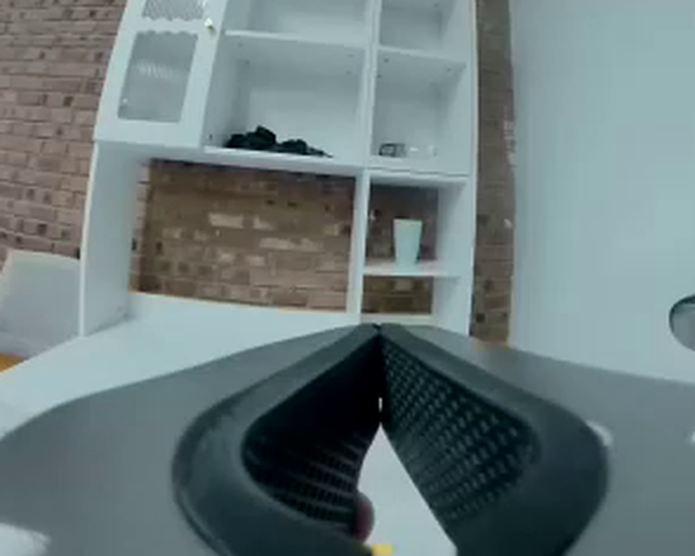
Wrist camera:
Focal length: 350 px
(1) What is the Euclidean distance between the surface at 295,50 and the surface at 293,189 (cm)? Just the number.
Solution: 44.1
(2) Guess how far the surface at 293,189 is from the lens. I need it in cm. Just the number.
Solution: 111.7
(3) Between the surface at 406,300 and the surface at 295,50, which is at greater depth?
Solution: surface at 406,300
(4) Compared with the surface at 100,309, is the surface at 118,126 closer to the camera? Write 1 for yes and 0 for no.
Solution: 1
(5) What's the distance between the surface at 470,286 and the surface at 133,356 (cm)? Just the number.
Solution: 83.3
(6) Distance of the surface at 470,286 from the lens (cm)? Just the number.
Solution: 89.4
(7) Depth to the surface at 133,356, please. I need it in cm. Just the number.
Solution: 82.3
